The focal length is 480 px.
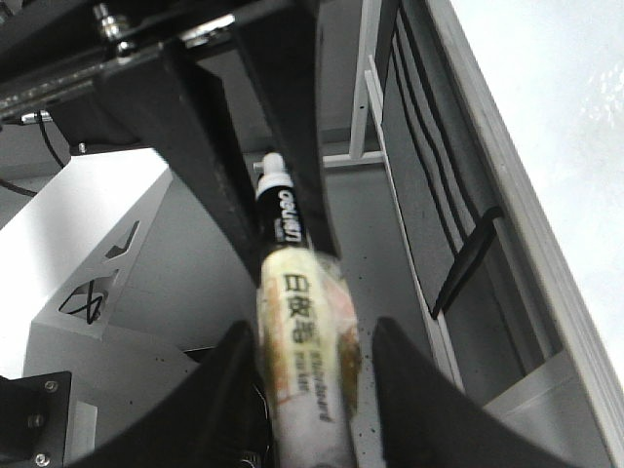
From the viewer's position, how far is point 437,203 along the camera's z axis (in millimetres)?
605

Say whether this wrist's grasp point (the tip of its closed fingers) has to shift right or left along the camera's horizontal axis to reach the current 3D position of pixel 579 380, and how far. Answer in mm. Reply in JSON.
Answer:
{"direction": "right", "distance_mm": 152}

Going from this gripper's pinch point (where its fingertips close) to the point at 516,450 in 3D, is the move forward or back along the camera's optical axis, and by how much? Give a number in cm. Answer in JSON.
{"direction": "back", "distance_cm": 5.3}

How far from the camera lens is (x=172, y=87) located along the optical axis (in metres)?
0.119

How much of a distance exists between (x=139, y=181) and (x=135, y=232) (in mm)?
61

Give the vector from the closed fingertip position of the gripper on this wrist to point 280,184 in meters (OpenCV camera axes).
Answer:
(-0.011, -0.043, 0.024)

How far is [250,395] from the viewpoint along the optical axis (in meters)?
0.099

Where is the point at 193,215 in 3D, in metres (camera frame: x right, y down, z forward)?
(-0.358, -0.024, 1.400)

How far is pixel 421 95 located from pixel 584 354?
417 mm

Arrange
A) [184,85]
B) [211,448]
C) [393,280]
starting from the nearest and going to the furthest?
[211,448], [184,85], [393,280]

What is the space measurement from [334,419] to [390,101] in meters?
0.756

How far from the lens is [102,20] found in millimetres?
112

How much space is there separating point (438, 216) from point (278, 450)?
52.6cm

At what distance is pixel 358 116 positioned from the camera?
4.001 ft

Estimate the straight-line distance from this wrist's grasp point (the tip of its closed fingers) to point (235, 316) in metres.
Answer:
1.145

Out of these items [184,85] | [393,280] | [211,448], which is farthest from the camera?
[393,280]

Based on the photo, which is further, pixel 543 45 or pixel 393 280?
pixel 393 280

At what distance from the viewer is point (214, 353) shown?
95 millimetres

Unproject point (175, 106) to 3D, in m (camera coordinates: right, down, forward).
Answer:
(-0.035, -0.030, 0.121)

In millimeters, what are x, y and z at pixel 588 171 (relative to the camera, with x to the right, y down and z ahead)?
(174, -34, 307)

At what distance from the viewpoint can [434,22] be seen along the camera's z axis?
452 mm

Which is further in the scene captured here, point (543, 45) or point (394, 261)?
point (394, 261)

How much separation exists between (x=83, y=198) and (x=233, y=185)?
40.7 cm

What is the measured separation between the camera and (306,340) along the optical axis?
0.105 m

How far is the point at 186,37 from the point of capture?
0.120 metres

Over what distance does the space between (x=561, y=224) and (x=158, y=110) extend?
27.8 cm
